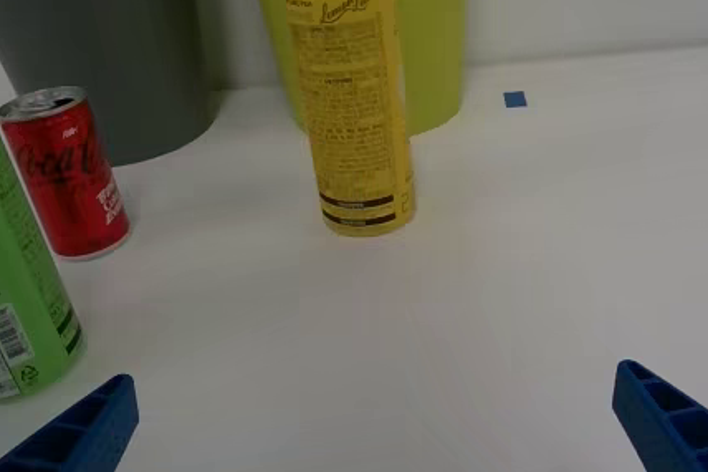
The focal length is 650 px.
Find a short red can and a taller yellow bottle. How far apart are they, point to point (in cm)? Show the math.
Short red can: pixel (68, 173), depth ≈ 40.0 cm
Taller yellow bottle: pixel (351, 83), depth ≈ 36.4 cm
Difference across the image ≈ 18.3 cm
Depth difference = 40.0 - 36.4 = 3.6 cm
Straight-line distance = sqrt(difference across the image^2 + depth difference^2) = sqrt(18.3^2 + 3.6^2) = 18.7 cm
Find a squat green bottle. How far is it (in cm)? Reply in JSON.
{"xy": [15, 282], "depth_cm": 29.8}
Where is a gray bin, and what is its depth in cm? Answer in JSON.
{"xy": [90, 9], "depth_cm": 48.7}
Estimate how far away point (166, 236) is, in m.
0.445
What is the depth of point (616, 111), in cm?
54.5
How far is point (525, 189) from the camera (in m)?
0.448
